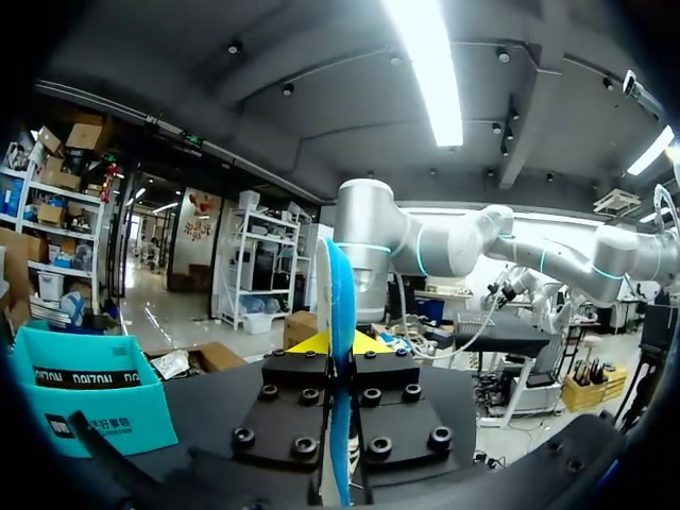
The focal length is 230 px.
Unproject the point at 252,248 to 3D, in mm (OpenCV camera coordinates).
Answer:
(-1365, -17, 3227)

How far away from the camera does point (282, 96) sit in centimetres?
270.0

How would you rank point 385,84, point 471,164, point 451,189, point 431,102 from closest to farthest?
1. point 431,102
2. point 385,84
3. point 471,164
4. point 451,189

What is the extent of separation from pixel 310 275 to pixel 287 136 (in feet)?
9.084

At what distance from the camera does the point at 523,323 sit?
1356 mm

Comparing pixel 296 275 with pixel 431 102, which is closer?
pixel 431 102

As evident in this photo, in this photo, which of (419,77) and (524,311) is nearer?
(419,77)

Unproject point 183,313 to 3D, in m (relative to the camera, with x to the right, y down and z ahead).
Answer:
(-2.630, 1.073, 2.927)

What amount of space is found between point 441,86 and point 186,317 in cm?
433.5

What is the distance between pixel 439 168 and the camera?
418.4cm

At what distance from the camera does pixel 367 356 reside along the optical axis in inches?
3.29

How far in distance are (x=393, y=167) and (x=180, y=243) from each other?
4345mm

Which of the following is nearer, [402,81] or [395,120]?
[402,81]

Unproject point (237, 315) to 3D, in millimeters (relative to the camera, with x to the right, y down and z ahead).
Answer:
(-1561, 982, 2992)

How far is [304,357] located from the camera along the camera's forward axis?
0.083 meters

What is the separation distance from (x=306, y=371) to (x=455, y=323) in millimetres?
1659

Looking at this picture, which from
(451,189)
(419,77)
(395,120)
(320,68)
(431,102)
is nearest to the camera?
(419,77)

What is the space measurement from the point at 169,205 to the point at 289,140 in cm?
246.6

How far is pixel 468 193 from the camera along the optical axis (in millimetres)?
4131

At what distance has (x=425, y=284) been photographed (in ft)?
14.795

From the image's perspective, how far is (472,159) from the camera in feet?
11.634

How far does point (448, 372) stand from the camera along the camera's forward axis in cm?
67.2

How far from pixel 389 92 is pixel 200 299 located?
4.537m
